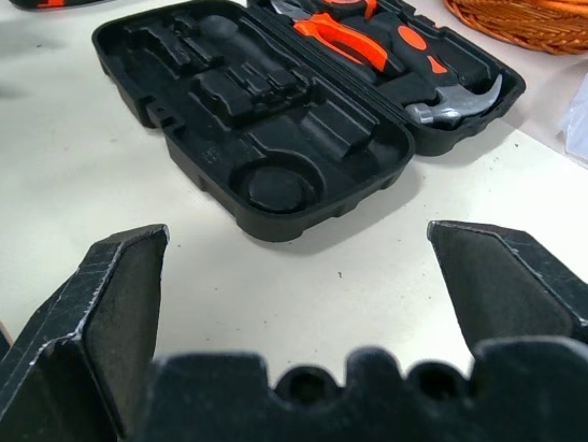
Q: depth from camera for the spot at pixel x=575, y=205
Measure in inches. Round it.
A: 13
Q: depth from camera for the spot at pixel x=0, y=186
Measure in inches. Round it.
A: 11
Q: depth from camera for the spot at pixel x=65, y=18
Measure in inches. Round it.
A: 16
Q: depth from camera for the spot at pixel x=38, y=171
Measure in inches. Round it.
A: 11
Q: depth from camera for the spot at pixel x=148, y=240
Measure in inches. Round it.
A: 4
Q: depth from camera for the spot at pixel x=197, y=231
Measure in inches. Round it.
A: 10
